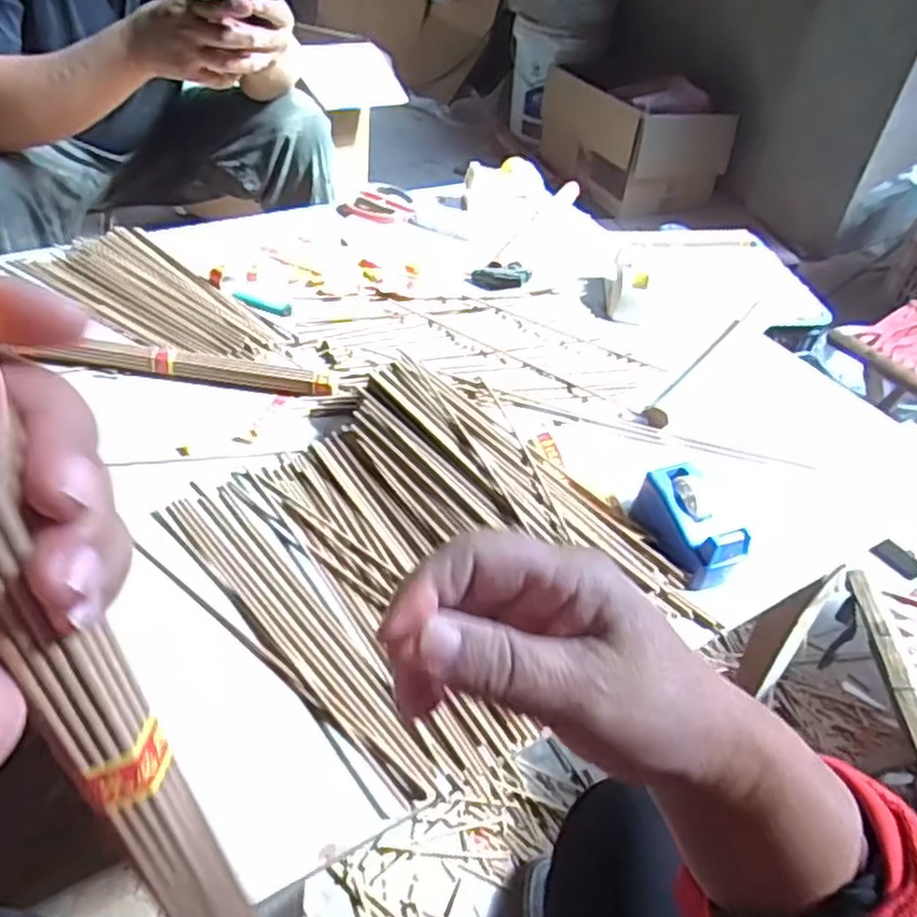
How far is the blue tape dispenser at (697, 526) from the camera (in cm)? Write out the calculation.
Edge pixels: (647, 473), (731, 574)
Real size ≈ 10.9 cm
Size in pixels = √((731 − 647)² + (574 − 473)²) = 131 px
Focal length ≈ 740 px
Distance = focal length × real size / size in pixels = 740 × 10.9 / 131 = 61.6 cm
